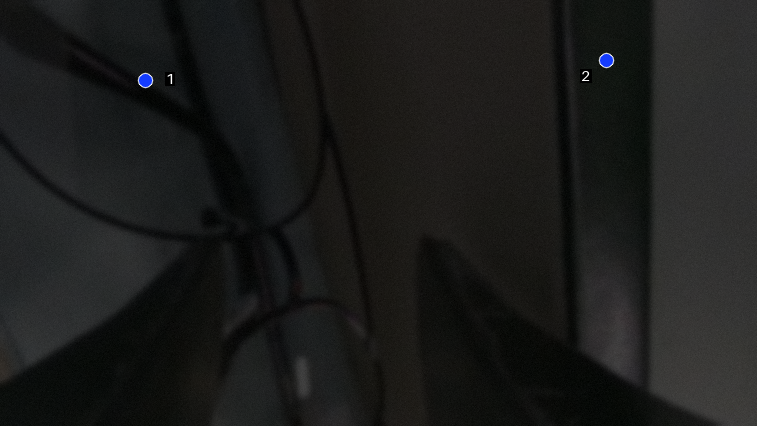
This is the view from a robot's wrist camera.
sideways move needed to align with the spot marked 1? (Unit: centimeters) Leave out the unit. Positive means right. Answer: -3.0
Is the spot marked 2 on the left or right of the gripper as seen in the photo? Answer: right
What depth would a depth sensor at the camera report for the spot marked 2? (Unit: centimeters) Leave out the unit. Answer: 9.2
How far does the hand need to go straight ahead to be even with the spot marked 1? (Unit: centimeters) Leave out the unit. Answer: 2.4
